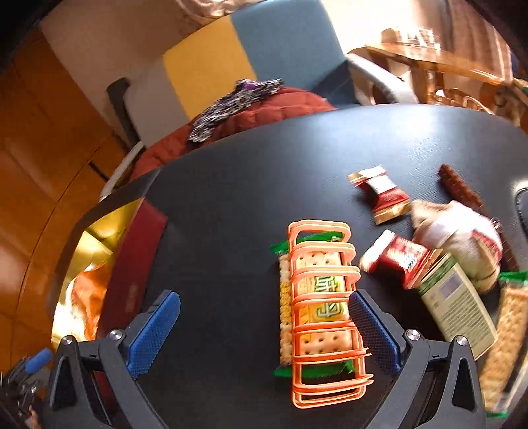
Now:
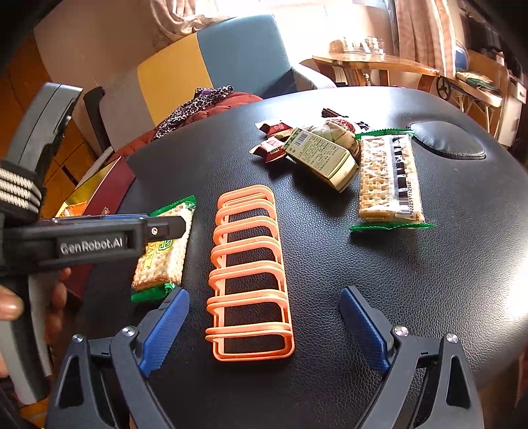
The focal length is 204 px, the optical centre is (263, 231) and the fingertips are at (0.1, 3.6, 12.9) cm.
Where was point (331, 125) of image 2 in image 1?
[481, 252]
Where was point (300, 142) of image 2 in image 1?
[448, 294]
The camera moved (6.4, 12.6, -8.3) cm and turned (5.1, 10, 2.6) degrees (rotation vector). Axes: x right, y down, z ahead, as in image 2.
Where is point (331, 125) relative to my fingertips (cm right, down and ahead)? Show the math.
Match in image 1: (481, 252)
Lens distortion: too large to triangulate
Depth ≈ 18.2 cm
Right of the camera ≈ 7.1 cm
Down from the camera ≈ -11.0 cm
Offset = (right, down, depth) - fingertips = (7.1, -11.0, 18.2) - (0.1, 3.6, 12.9) = (7.0, -14.6, 5.3) cm
Would closing now pinch that exact spot? no
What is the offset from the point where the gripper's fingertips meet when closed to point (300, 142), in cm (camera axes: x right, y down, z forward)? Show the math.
Match in image 1: (448, 294)
Lens distortion: too large to triangulate
Depth ≈ 17.8 cm
Right of the camera ≈ 3.6 cm
Down from the camera ≈ -8.5 cm
Offset = (right, down, depth) - fingertips = (3.6, -8.5, 17.8) - (0.1, 3.6, 12.9) = (3.5, -12.1, 4.9) cm
Would closing now pinch that exact spot? no
